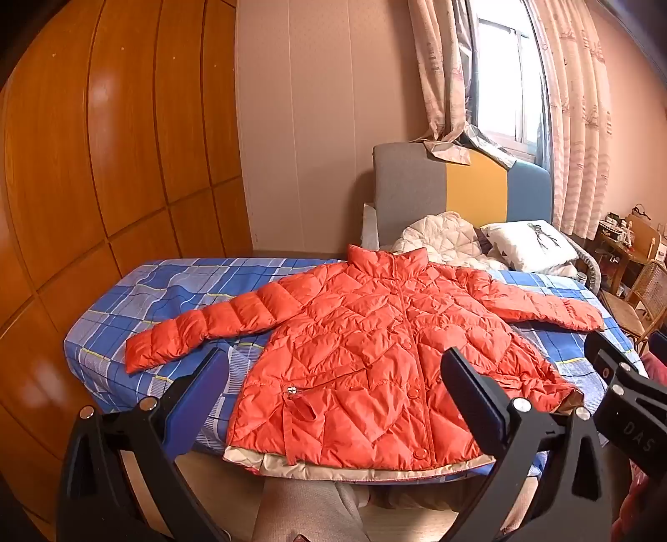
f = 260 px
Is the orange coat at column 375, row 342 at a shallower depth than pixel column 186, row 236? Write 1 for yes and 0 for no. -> 1
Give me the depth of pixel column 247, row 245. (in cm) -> Roughly 183cm.
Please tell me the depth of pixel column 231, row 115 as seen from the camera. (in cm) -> Roughly 134cm.
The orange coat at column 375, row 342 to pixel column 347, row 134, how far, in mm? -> Roughly 1362mm.
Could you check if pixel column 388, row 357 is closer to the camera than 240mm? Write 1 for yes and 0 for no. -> 0
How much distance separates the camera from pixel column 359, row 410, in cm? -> Roughly 31cm.
